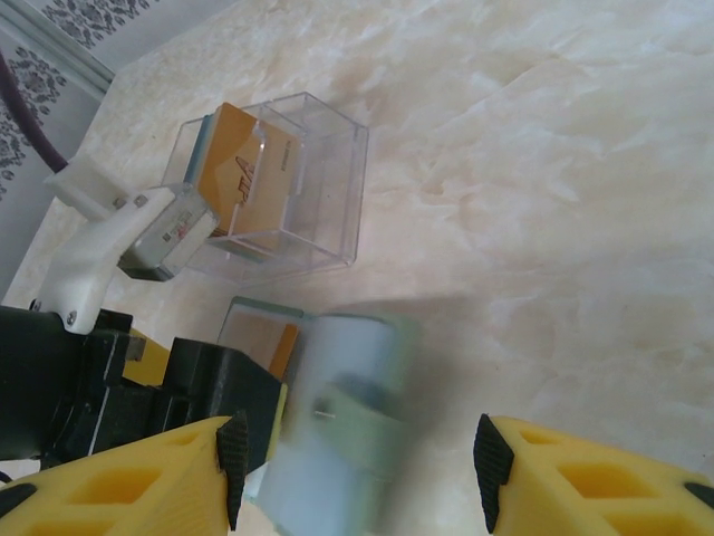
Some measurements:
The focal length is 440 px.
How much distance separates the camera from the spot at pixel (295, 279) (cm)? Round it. 28 cm, roughly.
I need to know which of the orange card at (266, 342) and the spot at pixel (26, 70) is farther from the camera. The spot at pixel (26, 70) sits farther back.
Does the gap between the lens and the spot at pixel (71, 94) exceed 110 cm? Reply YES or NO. NO.
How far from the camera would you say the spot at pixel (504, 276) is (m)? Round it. Approximately 0.20 m.
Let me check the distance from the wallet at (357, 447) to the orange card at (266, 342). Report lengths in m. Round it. Roughly 0.09 m.
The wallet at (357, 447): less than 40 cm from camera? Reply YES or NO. YES.
